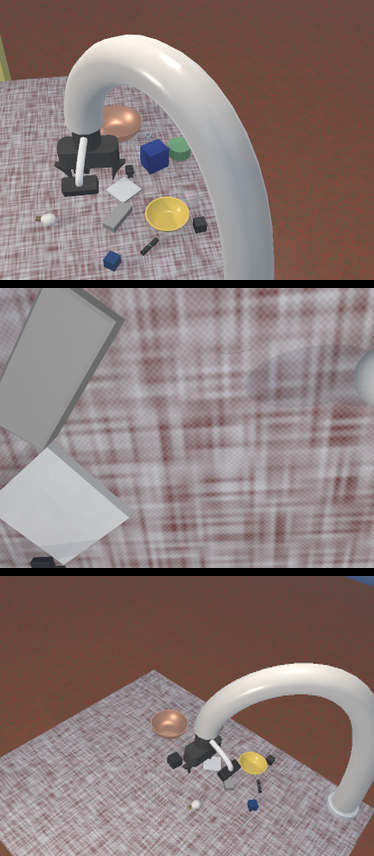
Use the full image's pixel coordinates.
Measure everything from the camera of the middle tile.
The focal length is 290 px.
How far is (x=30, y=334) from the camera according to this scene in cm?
10.6

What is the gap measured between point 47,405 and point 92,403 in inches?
0.86

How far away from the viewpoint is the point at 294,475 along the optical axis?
0.146 metres

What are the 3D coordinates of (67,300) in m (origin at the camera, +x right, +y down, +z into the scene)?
(-0.042, -0.045, 0.101)

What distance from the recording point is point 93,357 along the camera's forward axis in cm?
10.9

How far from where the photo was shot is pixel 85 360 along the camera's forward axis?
10.9 cm

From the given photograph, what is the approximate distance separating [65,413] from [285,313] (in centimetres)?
10.1

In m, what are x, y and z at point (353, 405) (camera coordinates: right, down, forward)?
(0.076, -0.010, 0.130)

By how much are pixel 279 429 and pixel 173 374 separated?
0.186 feet

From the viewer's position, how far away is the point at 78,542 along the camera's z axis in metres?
0.162

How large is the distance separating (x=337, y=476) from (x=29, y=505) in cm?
16.1

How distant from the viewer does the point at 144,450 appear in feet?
0.471

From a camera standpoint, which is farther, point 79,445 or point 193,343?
point 79,445

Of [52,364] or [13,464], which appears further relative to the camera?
[13,464]

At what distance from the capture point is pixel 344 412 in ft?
0.433

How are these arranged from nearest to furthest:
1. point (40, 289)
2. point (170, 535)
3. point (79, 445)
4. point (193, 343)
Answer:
point (40, 289)
point (193, 343)
point (79, 445)
point (170, 535)

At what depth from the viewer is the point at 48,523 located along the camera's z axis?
0.157 meters
